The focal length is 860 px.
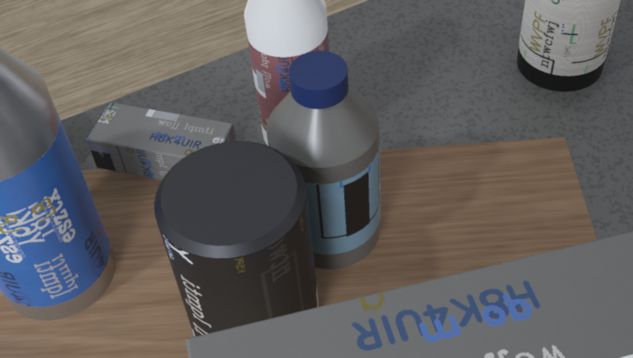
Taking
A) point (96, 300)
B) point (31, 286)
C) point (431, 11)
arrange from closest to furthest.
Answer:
point (31, 286)
point (96, 300)
point (431, 11)

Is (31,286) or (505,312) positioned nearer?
(505,312)

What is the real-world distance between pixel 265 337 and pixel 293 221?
192 mm

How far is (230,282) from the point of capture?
407mm

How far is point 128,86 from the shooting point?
68.41 inches

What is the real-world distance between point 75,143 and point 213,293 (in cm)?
23.1

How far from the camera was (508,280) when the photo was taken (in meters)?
0.218

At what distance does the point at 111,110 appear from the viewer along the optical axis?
1.883 ft

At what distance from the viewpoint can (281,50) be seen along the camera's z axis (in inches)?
19.89

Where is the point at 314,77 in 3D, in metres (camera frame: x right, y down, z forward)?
(-0.001, -0.051, 0.431)

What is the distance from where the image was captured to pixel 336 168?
17.58 inches

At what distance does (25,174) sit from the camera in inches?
16.42

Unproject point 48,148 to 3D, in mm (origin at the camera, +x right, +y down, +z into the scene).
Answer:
(-132, -15, 424)

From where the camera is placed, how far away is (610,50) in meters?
0.627

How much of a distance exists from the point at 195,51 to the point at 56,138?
1.393 metres

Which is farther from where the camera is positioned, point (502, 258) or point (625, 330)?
point (502, 258)

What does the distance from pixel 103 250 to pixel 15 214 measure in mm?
79

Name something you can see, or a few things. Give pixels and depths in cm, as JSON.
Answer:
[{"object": "can", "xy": [237, 235], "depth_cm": 39.5}, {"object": "box", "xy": [151, 139], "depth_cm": 55.3}, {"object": "bottle", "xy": [331, 156], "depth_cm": 44.3}]
